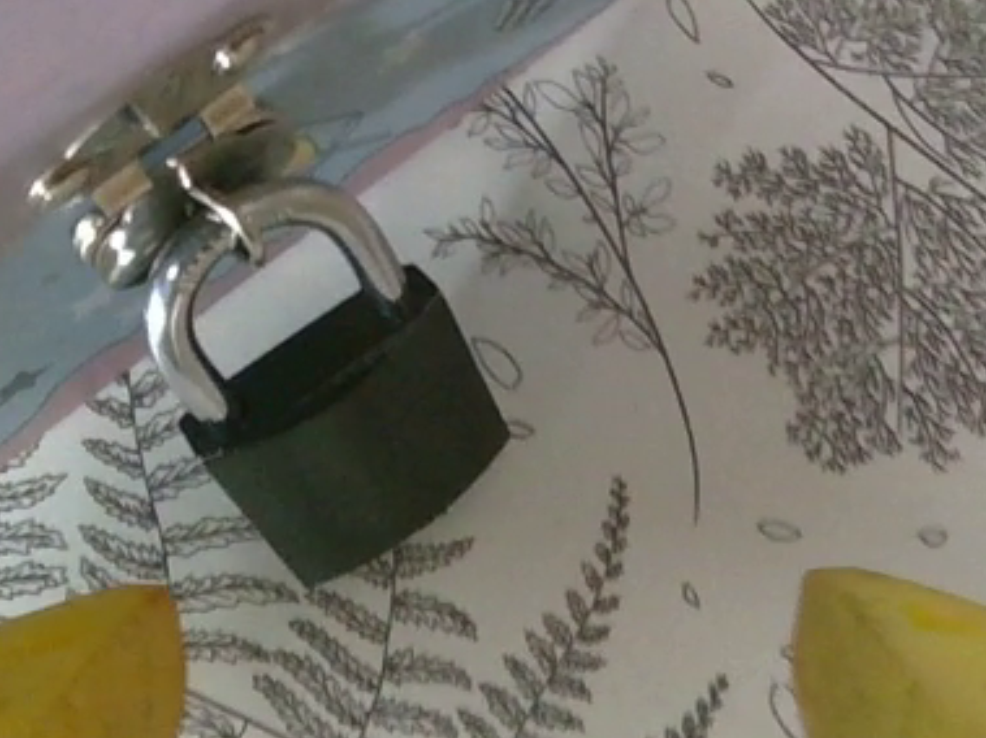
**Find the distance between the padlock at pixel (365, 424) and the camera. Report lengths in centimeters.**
11.3

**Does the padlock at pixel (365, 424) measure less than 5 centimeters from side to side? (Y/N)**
Y

